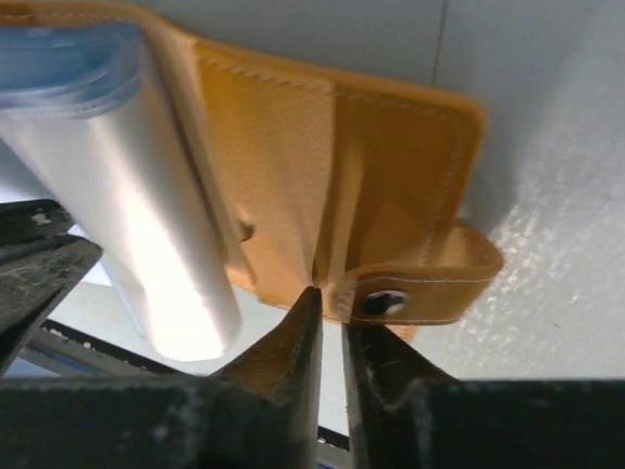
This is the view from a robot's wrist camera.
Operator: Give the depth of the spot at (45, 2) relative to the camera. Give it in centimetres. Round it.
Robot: 11cm
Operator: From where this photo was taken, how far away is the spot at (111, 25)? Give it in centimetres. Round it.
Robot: 10cm
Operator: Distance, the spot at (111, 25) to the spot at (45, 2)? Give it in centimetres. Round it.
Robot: 2cm
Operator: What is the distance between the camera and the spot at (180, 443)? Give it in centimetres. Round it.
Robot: 3cm
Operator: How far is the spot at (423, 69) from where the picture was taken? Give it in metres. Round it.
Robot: 0.09m
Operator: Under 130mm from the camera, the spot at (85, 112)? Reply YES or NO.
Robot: YES
